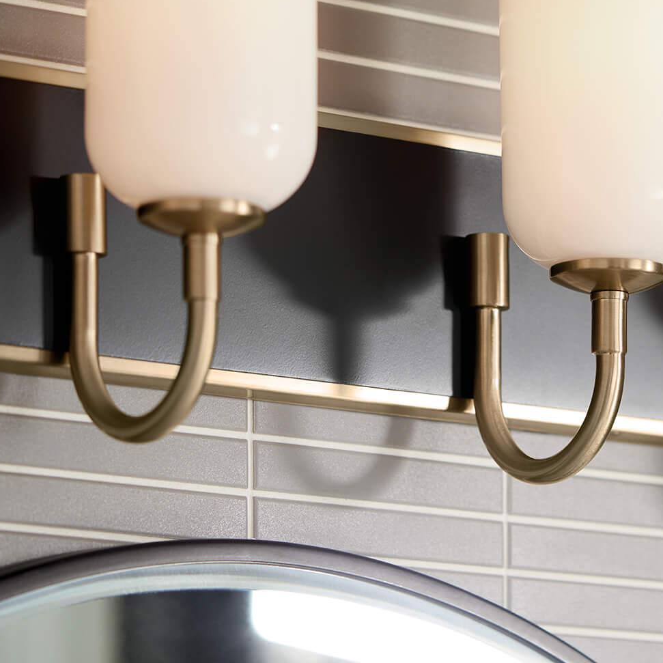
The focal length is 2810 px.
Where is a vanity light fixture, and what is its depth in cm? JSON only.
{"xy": [191, 39], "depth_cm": 116.5}
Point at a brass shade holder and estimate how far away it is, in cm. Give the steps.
Location: (198, 298)
Edge pixels: (127, 439), (164, 201)
Span in pixels = √((164 − 127)² + (439 − 201)²) = 241 px
Actual span ≈ 10.3 cm
Distance from the camera = focal length × actual span / span in pixels = 2810 × 10.3 / 241 = 120.1 cm
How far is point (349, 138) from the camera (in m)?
1.335
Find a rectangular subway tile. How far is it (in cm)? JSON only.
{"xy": [105, 450], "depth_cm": 127.0}
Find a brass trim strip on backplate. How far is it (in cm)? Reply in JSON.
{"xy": [325, 113], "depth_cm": 132.8}
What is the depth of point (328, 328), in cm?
131.3
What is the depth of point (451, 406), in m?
1.340
